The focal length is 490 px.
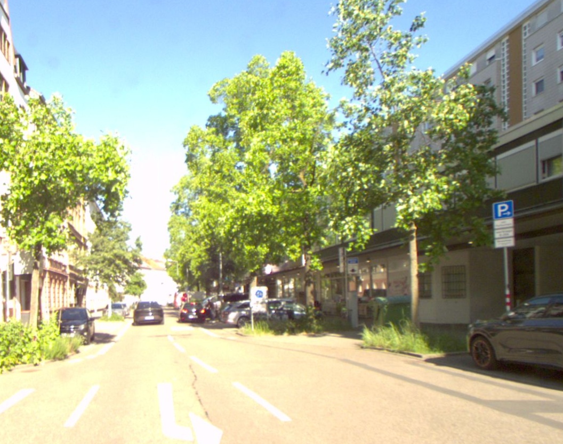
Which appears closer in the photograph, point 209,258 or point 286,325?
point 286,325

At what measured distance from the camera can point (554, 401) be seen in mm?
9129

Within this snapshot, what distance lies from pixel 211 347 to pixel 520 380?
8559mm

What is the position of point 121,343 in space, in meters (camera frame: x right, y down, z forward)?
(-6.39, 4.83, 18.42)

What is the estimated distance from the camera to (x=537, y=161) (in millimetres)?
20610

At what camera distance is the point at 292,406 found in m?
7.56

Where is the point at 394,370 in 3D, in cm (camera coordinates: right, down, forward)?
(241, 344, 1202)

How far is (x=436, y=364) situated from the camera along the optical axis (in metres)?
12.9

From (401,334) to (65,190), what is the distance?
10718 mm

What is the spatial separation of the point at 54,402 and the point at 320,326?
53.2 ft

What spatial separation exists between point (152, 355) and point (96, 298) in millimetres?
51733

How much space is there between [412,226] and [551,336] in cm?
656

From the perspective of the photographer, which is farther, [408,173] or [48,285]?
[48,285]

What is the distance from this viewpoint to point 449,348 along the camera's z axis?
14.6 meters

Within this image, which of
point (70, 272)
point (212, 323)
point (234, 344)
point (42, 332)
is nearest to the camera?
point (42, 332)

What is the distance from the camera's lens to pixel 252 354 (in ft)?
47.1

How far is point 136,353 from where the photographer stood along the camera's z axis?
583 inches

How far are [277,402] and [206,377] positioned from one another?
2672 mm

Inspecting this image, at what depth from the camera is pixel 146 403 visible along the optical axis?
7289 millimetres

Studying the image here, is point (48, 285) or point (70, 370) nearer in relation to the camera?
point (70, 370)

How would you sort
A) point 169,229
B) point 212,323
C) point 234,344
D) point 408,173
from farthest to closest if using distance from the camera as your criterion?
point 169,229, point 212,323, point 234,344, point 408,173

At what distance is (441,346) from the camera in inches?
572

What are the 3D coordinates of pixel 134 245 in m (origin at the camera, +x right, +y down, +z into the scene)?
(-11.34, 1.60, 36.29)
